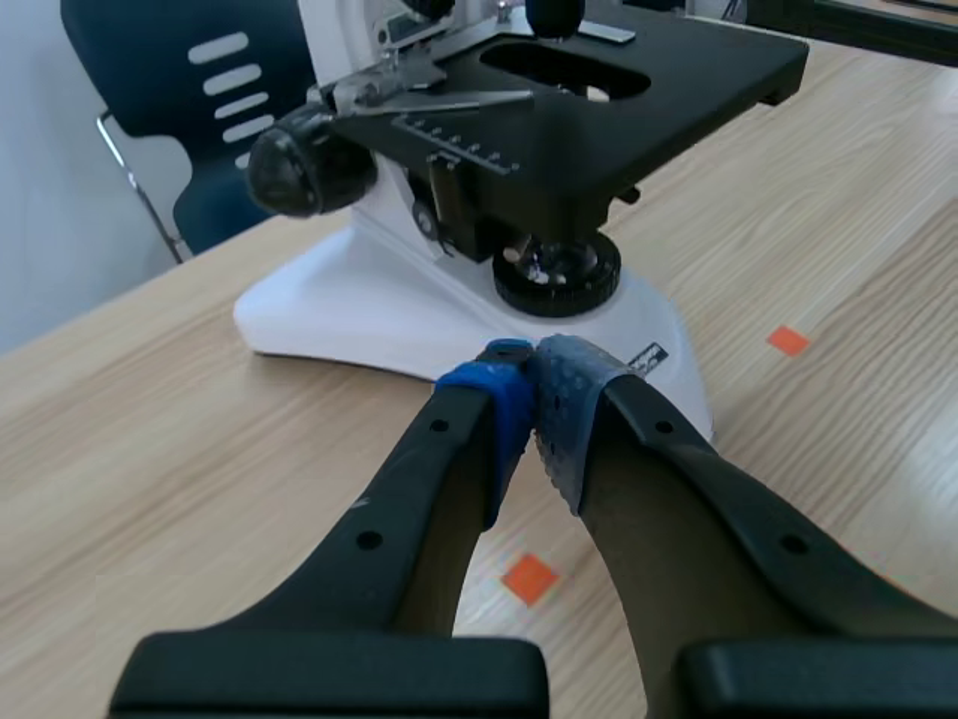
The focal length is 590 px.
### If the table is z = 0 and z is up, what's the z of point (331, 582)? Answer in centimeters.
Measured up from the table, point (331, 582) is at 21.0 cm.

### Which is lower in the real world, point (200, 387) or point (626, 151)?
Of point (200, 387) and point (626, 151), point (200, 387) is lower.

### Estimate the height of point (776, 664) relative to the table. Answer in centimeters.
Measured up from the table, point (776, 664) is at 22.1 cm.

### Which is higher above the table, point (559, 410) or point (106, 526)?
The one that's higher is point (559, 410).

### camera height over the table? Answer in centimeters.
The lens's height over the table is 27.1 cm.

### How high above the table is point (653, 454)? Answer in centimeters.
Point (653, 454) is 19.5 cm above the table.

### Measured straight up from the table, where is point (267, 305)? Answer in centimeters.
Measured up from the table, point (267, 305) is at 4.5 cm.

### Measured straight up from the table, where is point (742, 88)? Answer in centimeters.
Relative to the table, the height of point (742, 88) is 17.7 cm.

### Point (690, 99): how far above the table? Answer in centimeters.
Point (690, 99) is 17.7 cm above the table.

